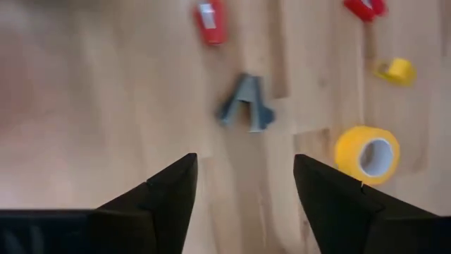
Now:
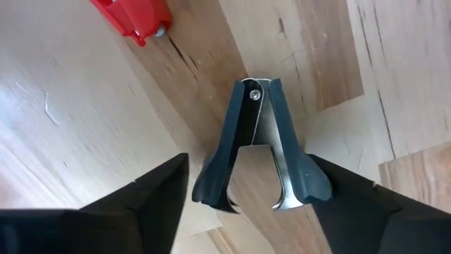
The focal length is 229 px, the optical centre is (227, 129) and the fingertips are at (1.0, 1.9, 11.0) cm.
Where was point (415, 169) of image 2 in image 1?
[307, 141]
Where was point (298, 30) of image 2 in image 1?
[267, 64]
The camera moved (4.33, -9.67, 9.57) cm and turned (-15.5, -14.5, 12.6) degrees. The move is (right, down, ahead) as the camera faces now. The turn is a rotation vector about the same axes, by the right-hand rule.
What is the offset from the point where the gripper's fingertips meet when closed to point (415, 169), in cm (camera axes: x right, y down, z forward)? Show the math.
Match in image 1: (307, 141)
Lens distortion: small
Corrected for the turn = (307, 141) rotated by (15.5, 14.5, -12.6) degrees = (378, 47)
Parallax in y = 47 - 169 = -122 px
Pixels from centre = 47 - 129 = -82 px
Depth = (focal length * move down - pixels from centre * move ahead) / parallax = (229 * (-9.67) - (-82) * 9.57) / (-122) = (-2214.43 - (-784.74)) / (-122) = -1429.69 / (-122) = 11.7 cm
Right of the camera: about 9.8 cm
Down from the camera: about 2.1 cm
From the fingertips = (right, down, depth) - fingertips = (9.8, 2.1, 11.7) - (1.0, 1.9, 11.0) = (8.8, 0.2, 0.7) cm
Would closing now pinch that exact spot? no
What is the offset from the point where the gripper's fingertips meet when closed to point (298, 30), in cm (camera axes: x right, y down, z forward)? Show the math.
Match in image 1: (267, 64)
Lens distortion: small
Corrected for the turn = (267, 64) rotated by (15.5, 14.5, -12.6) degrees = (314, -36)
Parallax in y = -36 - 30 = -66 px
Pixels from centre = -36 - 129 = -165 px
Depth = (focal length * move down - pixels from centre * move ahead) / parallax = (229 * (-9.67) - (-165) * 9.57) / (-66) = (-2214.43 - (-1579.05)) / (-66) = -635.38 / (-66) = 9.6 cm
Right of the camera = (x - centre x) * depth / focal length = (298 - 227) * 9.6 / 229 = 3.0 cm
Down from the camera = (y - centre y) * depth / focal length = (30 - 129) * 9.6 / 229 = -4.2 cm
From the fingertips = (right, down, depth) - fingertips = (3.0, -4.2, 9.6) - (1.0, 1.9, 11.0) = (2.0, -6.1, -1.4) cm
Would closing now pinch that exact spot? no
